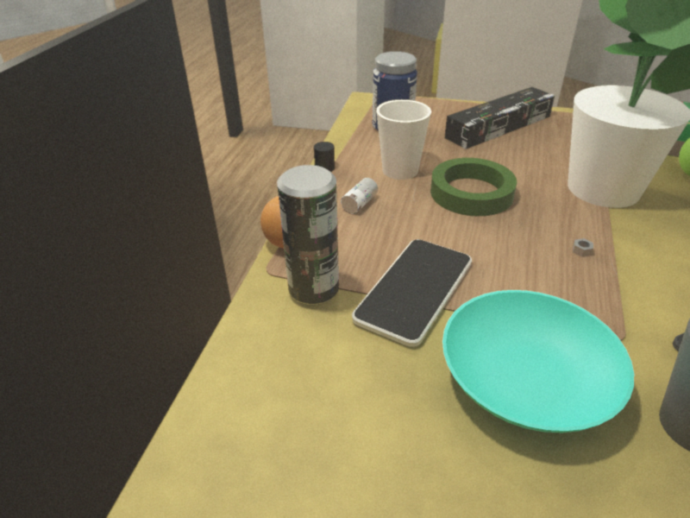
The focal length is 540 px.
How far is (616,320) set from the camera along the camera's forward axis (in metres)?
0.524

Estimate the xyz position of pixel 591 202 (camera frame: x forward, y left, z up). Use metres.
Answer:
(0.685, -0.312, 0.072)

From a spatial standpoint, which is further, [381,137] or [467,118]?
[467,118]

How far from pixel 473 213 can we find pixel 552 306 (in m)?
0.192

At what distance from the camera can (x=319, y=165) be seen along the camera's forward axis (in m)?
0.749

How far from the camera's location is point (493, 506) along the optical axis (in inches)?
15.14

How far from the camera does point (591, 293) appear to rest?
55.4cm

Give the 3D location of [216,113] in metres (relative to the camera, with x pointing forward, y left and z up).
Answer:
(2.736, 0.649, 0.736)

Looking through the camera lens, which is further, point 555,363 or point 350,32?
point 350,32

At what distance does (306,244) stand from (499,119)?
0.462 meters

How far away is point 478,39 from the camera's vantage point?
6.929 feet

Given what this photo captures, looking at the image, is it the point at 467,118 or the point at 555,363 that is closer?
the point at 555,363

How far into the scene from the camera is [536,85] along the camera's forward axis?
217.0cm

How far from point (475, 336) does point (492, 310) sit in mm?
32

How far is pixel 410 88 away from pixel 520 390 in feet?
1.651

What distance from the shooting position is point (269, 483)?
0.401 metres

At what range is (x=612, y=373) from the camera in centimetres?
45.0
